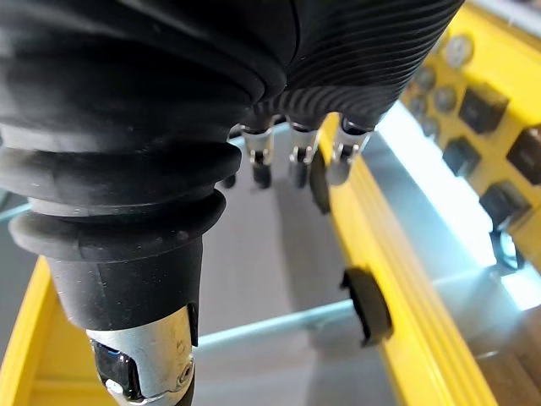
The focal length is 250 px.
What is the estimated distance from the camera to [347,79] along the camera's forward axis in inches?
3.35

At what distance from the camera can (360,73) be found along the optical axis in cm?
8.2

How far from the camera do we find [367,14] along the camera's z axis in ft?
0.200

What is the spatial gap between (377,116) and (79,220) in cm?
11.3

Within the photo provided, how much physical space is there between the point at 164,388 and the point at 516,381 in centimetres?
60.4

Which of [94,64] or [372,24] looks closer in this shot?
[94,64]

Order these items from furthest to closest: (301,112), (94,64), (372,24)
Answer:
1. (301,112)
2. (372,24)
3. (94,64)

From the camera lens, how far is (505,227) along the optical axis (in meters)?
0.700

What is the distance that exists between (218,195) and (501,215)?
2.998 feet

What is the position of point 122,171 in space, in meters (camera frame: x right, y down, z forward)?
(-0.030, -0.009, 0.054)

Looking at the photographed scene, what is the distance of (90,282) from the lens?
0.071 m

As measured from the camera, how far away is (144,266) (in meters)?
0.072

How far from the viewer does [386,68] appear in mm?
81

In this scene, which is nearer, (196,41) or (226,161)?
(196,41)

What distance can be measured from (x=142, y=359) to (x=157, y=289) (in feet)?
0.097

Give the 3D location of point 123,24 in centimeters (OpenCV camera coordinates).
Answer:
(-2.3, -3.1, 4.1)

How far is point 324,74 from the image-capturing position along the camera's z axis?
81mm

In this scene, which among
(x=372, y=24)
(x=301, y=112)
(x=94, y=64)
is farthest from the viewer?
(x=301, y=112)

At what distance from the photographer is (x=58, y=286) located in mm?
75

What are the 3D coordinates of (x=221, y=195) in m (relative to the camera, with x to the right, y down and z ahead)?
(-0.014, -0.005, 0.083)

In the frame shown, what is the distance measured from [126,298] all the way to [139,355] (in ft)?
0.084

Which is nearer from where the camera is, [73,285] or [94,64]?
[94,64]

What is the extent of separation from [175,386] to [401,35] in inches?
5.50
